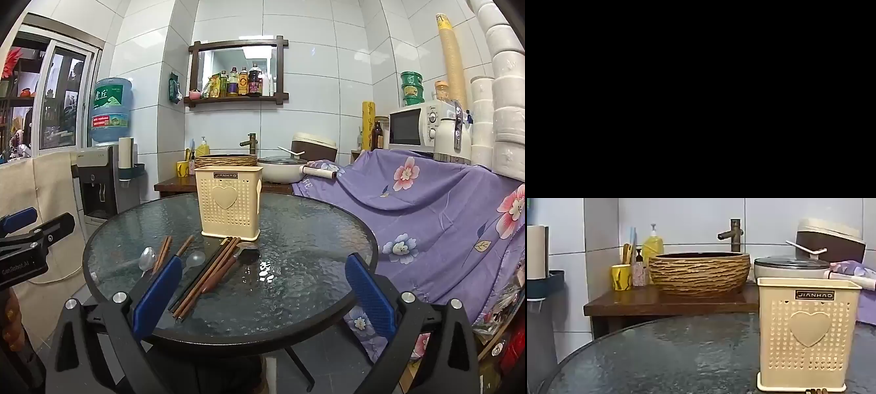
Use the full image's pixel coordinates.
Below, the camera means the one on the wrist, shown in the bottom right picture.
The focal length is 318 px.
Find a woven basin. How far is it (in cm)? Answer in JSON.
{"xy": [699, 273], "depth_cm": 104.4}
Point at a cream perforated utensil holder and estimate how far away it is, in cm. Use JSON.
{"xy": [804, 333], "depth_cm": 41.6}
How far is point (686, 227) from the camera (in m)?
1.423
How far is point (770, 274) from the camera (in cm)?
105.0
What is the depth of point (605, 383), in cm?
47.9
